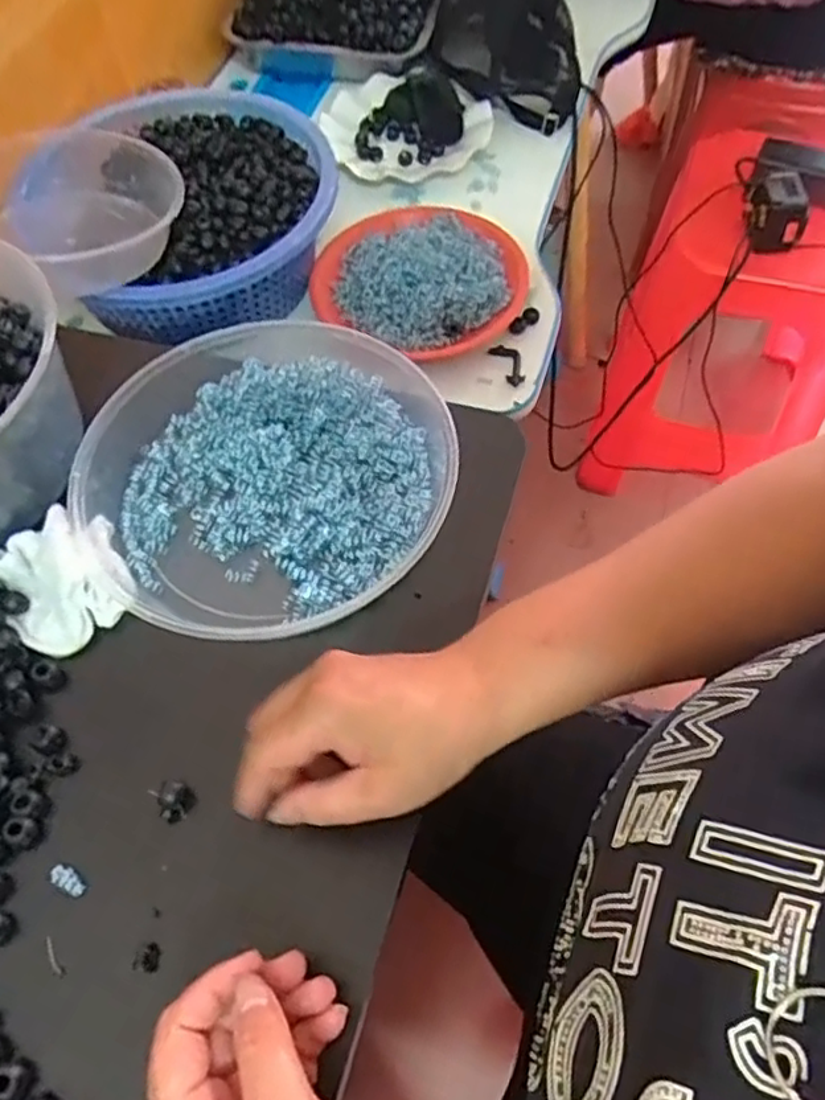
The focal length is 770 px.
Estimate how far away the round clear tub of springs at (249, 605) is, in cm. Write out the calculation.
Edge pixels: (68, 480), (457, 480)
Physical size ~ 24.1 cm
Apparent size = 457 - 68 = 389 px
Distance from the camera = focal length * physical size / apparent size = 770 * 24.1 / 389 = 47.7 cm
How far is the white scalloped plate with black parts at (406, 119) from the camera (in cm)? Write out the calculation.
Edge pixels: (318, 123), (493, 123)
Physical size ~ 18.8 cm
Apparent size = 493 - 318 = 175 px
Distance from the camera = focal length * physical size / apparent size = 770 * 18.8 / 175 = 82.7 cm
